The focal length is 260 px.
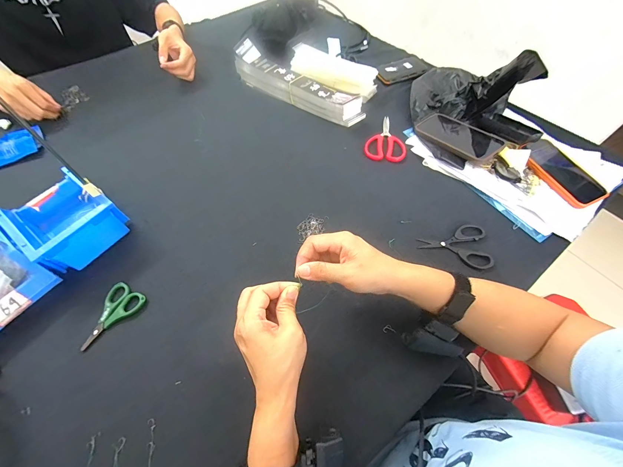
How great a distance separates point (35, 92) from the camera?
23.97 inches

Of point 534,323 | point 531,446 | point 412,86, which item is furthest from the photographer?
point 412,86

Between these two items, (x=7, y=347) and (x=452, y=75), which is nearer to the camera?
(x=7, y=347)

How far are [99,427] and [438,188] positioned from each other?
2.050ft

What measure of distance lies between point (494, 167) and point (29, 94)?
1.014 meters

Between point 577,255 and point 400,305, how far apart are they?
1.433 metres

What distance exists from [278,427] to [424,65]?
0.860 meters

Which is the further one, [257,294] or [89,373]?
[89,373]

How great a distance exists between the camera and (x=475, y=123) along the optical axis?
21.59 inches

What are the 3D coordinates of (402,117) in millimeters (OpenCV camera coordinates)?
(214, -271, 617)

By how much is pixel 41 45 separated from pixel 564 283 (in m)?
2.345

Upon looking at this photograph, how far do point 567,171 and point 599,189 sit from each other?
0.057 meters

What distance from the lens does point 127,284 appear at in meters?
0.417

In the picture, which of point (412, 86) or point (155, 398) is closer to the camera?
point (155, 398)

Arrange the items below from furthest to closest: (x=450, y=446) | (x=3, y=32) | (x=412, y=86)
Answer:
(x=3, y=32) → (x=412, y=86) → (x=450, y=446)

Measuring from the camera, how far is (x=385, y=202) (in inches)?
19.56

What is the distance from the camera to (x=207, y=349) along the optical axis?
1.220ft

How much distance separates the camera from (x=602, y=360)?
0.784 feet

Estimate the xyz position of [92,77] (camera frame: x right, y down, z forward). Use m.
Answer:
(-0.628, -0.448, 0.758)

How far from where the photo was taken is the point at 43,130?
0.617 m

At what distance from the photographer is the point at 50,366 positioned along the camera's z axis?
0.365 metres

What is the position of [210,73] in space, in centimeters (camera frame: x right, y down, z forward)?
(-27.6, -43.9, 72.3)

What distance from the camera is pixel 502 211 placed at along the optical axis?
46.7 centimetres
